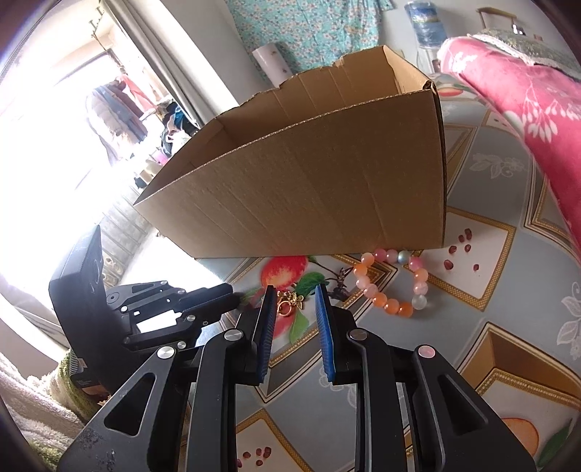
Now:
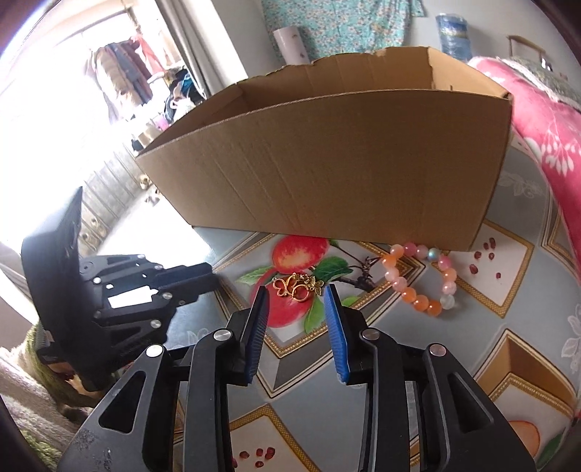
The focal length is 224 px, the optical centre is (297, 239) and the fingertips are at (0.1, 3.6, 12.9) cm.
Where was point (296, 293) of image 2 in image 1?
[281, 309]
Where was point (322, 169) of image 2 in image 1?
[276, 198]
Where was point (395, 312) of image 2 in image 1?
[369, 317]
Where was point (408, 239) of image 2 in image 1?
[377, 246]
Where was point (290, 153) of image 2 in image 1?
[246, 189]
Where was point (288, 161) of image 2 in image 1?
[247, 196]
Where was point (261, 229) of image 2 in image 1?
[250, 255]
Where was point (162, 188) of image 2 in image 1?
[161, 229]
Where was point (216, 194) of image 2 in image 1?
[205, 230]
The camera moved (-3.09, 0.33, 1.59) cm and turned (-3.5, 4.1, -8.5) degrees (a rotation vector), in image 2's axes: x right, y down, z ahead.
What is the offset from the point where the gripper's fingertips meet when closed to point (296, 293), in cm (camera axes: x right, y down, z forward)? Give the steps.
Match in image 1: (281, 309)
Lens distortion: small
Without the rotation = (281, 309) rotated by (3.5, -4.1, 8.5) degrees = (256, 291)
Shift in x = 256 - 296 = -40 px
Pixels from centre = 256 - 297 = -41 px
Depth = (focal length * move right - pixels from centre * move ahead) / shift = (224 * (-3.09) - (-41) * 1.59) / (-40) = (-692.16 - (-65.19)) / (-40) = -626.97 / (-40) = 15.7 cm
Right of the camera = (x - centre x) * depth / focal length = (296 - 297) * 15.7 / 224 = -0.1 cm
Down from the camera = (y - centre y) * depth / focal length = (293 - 239) * 15.7 / 224 = 3.8 cm
Offset = (right, down, depth) - fingertips = (-0.1, 3.8, 15.7) - (0.1, 3.6, 12.9) = (-0.2, 0.2, 2.8) cm
If I closed now, would that point be between the fingertips? no
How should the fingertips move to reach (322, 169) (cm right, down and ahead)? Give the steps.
Match in image 1: (276, 198)
Lens distortion: small
Without the rotation = (276, 198) rotated by (3.5, -4.1, 8.5) degrees = (267, 179)
Shift in x = 267 - 322 = -55 px
Pixels from centre = 267 - 297 = -30 px
Depth = (focal length * move right - pixels from centre * move ahead) / shift = (224 * (-3.09) - (-30) * 1.59) / (-55) = (-692.16 - (-47.7)) / (-55) = -644.46 / (-55) = 11.7 cm
Right of the camera ~ 1.4 cm
Down from the camera ~ -3.8 cm
Offset = (right, down, depth) - fingertips = (1.4, -3.8, 11.7) - (0.1, 3.6, 12.9) = (1.3, -7.4, -1.2) cm
If I closed now, would that point be between the fingertips? no
